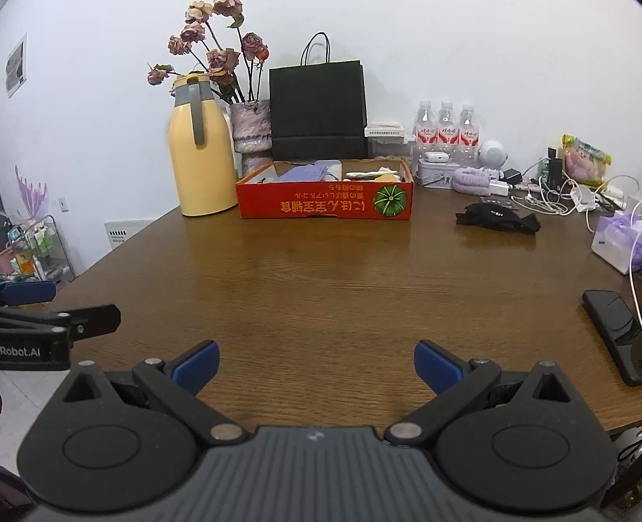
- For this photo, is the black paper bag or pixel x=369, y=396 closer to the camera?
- Pixel x=369, y=396 is closer.
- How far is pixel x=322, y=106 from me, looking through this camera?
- It's roughly 71.0 centimeters from the lens.
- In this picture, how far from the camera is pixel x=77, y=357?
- 25.8 centimeters, roughly.
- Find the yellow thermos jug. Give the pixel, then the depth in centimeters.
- x=202, y=146, 55.8 centimeters
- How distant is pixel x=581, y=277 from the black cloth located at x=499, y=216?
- roughly 18.5 centimeters
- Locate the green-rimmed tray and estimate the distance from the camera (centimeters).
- I can't find the green-rimmed tray in this picture.
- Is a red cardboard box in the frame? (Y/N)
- Y
